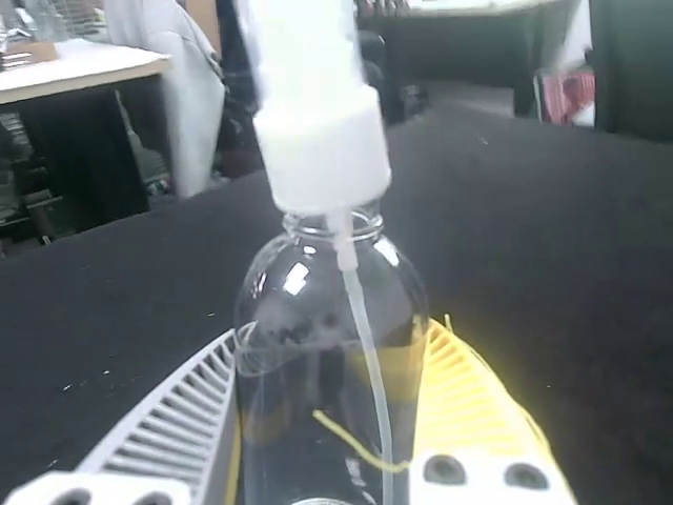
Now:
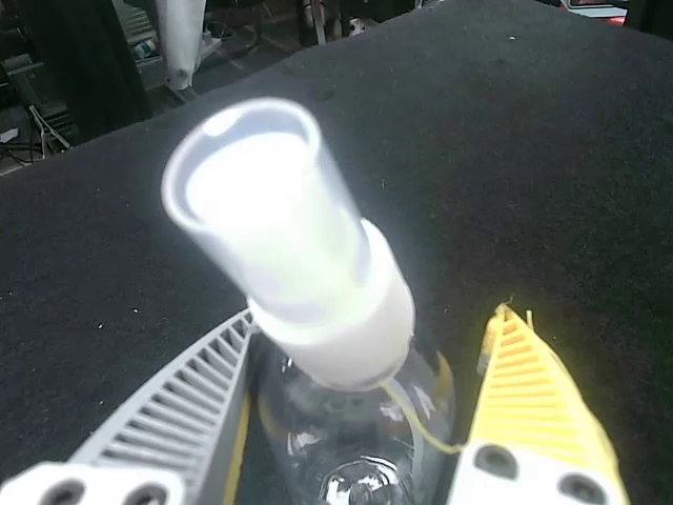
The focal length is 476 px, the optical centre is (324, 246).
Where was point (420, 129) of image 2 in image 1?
[398, 211]
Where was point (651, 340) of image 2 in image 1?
[626, 389]
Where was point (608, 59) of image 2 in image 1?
[571, 157]
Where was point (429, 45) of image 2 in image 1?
[408, 148]
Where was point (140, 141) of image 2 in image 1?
[133, 220]
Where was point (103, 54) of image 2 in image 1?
[114, 166]
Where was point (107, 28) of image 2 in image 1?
[121, 145]
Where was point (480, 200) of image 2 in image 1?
[453, 268]
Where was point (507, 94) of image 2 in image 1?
[479, 184]
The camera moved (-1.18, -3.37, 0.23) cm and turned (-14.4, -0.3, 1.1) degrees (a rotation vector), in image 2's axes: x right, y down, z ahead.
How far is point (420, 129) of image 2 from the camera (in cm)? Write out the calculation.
In image 1: (398, 211)
Lens distortion: small
With the camera's turn undone = (398, 211) rotated by (14.4, 0.3, -1.1) degrees = (403, 84)
Shift in y = 84 - 129 = -45 px
Pixels from centre = 84 - 246 = -162 px
Depth = (focal length × move down - pixels from centre × move ahead) / shift = (476 × (-3.37) - (-162) × 0.23) / (-45) = (-1604.12 - (-37.26)) / (-45) = -1566.86 / (-45) = 34.8 cm
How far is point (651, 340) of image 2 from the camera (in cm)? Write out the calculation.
In image 1: (626, 389)
Lens distortion: small
With the camera's turn undone = (626, 389) rotated by (14.4, 0.3, -1.1) degrees = (619, 260)
Shift in y = 260 - 340 = -80 px
Pixels from centre = 260 - 246 = 14 px
Depth = (focal length × move down - pixels from centre × move ahead) / shift = (476 × (-3.37) - 14 × 0.23) / (-80) = (-1604.12 - 3.22) / (-80) = -1607.34 / (-80) = 20.1 cm
